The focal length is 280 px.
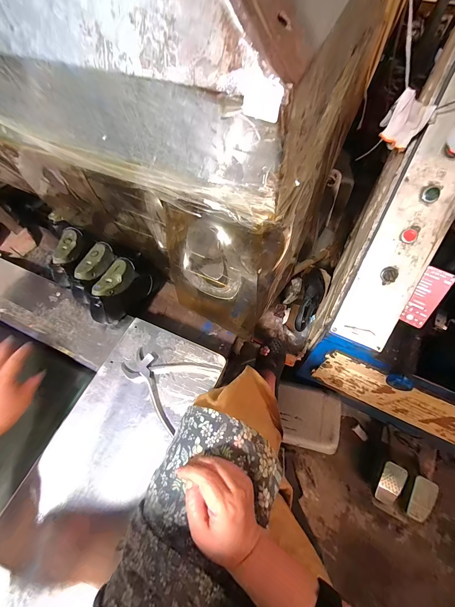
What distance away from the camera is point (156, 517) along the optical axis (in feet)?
1.179

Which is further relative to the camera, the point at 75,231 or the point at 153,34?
the point at 75,231

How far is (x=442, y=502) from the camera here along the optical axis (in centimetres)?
107.3

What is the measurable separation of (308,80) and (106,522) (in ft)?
2.603

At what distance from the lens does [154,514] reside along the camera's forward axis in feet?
1.195

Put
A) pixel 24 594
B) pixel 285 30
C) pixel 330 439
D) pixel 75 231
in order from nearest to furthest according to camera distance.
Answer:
pixel 285 30
pixel 24 594
pixel 75 231
pixel 330 439

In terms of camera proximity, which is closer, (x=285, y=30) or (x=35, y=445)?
(x=285, y=30)

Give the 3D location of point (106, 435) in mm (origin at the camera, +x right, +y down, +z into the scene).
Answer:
(-217, 238, 499)

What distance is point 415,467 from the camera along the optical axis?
1.056 meters

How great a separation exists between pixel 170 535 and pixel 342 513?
1.033 m

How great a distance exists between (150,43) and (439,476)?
1511 millimetres

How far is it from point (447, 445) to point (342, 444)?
39.0 cm

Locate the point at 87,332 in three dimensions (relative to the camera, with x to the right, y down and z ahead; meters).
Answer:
(-0.305, 0.063, 0.604)

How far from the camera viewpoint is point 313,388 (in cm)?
109.4

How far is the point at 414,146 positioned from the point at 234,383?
0.621 metres

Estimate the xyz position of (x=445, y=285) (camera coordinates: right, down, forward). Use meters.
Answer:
(0.500, -0.041, 0.637)

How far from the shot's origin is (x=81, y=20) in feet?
0.803

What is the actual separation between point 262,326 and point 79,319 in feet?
2.058

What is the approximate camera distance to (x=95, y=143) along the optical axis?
366mm

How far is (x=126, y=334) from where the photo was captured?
58.5 cm

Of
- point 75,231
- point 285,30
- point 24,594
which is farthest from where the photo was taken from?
point 75,231

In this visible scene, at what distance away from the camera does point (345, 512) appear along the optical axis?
3.531 ft

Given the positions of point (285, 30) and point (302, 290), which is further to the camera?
point (302, 290)
